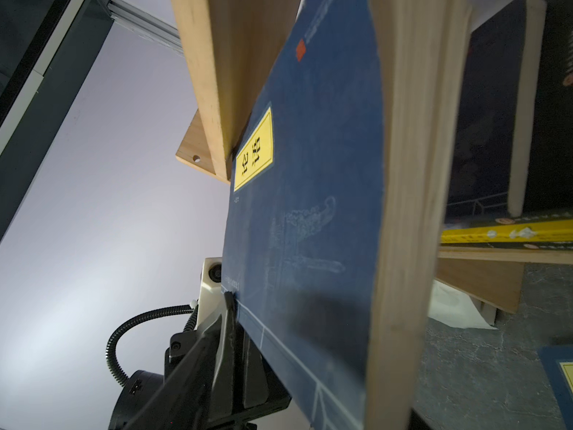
Suppose both were swapped for identical balls at the same spots. Which ball would appear tinier, the yellow label at column 256, row 155 or the book at column 343, row 154?
[A] the book
[B] the yellow label
=> B
Which direction, right or left in the image, do you nudge the book at column 343, row 154 to move it nearer the yellow label at column 256, row 155?
[A] right
[B] left
=> B
Would the claim 'the book at column 343, row 154 sits to the left of the yellow label at column 256, row 155 from the camera's view' be accurate?
[A] yes
[B] no
=> B
